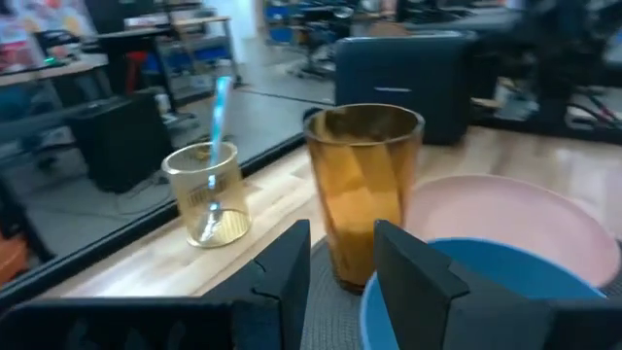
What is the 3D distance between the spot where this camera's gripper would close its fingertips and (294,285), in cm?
4.1

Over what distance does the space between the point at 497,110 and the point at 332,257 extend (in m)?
0.540

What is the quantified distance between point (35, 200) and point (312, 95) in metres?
3.097

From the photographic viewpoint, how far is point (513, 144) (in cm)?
55.4

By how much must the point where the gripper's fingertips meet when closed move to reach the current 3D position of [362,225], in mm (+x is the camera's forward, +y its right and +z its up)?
(152, 30, -20)

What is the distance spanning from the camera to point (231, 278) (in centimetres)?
6.6

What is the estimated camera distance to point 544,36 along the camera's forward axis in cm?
39.6

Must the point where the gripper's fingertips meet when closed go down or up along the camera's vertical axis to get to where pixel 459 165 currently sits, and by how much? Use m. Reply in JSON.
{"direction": "up", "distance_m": 0.040}

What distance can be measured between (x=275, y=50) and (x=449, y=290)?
18.822 feet

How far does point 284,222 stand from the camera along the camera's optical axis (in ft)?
1.376

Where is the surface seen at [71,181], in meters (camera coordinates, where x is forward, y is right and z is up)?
(2.563, -1.993, -0.023)

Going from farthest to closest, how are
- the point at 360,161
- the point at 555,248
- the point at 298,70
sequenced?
the point at 298,70 → the point at 555,248 → the point at 360,161

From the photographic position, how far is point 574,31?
0.378 meters

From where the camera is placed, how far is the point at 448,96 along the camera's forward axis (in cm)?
51.2

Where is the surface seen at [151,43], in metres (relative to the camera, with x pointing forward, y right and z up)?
(3.147, -1.640, 1.363)

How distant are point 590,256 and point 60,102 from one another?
3.531 metres

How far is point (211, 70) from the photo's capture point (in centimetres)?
470.6

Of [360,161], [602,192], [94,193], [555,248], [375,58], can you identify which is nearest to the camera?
[360,161]

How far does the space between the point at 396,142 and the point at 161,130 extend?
2.958 metres

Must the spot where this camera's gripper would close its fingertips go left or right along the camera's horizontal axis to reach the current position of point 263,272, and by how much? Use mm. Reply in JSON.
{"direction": "left", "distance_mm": 21}

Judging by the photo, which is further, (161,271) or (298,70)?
(298,70)

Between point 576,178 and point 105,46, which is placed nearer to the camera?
point 576,178

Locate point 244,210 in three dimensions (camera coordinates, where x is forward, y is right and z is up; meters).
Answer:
(0.402, -0.088, -0.041)

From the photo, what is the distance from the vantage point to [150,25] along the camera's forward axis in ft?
10.093

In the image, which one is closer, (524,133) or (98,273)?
(98,273)

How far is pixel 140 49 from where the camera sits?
3.102 meters

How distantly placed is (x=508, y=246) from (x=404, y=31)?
1.415ft
